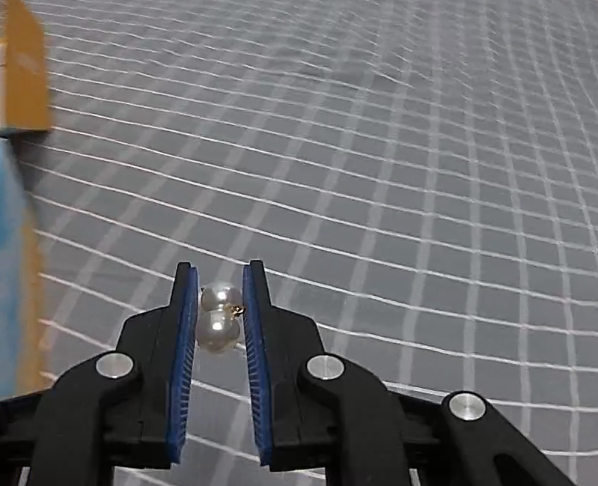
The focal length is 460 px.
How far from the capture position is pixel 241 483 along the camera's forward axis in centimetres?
25.8

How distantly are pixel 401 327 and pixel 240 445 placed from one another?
14.7cm

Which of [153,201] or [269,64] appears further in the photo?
[269,64]

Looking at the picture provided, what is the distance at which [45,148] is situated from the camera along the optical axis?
432 millimetres

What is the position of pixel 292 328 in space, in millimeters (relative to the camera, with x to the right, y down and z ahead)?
(-1, 18, 95)

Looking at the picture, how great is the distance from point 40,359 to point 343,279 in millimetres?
238

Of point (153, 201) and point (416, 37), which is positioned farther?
point (416, 37)

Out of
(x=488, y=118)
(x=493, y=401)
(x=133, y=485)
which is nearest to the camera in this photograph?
(x=133, y=485)

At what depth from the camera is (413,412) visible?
0.251 feet

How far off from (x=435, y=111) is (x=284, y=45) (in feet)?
0.83

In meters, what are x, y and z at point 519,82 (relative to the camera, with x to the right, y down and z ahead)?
(0.371, -0.241, 0.663)

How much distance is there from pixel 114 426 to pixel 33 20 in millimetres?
439

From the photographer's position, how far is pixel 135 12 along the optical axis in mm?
691

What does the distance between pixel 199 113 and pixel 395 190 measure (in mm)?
240

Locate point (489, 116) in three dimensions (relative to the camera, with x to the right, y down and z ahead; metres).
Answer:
(0.269, -0.163, 0.587)

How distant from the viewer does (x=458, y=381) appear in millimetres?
316

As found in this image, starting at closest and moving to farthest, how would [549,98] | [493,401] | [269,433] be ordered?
[269,433], [493,401], [549,98]

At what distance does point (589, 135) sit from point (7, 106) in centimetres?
72.7

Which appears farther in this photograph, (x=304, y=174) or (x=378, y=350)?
(x=304, y=174)

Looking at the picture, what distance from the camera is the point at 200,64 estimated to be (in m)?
0.59

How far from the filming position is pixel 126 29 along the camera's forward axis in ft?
2.12

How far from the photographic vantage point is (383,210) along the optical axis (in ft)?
1.42

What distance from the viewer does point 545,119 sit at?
0.60m
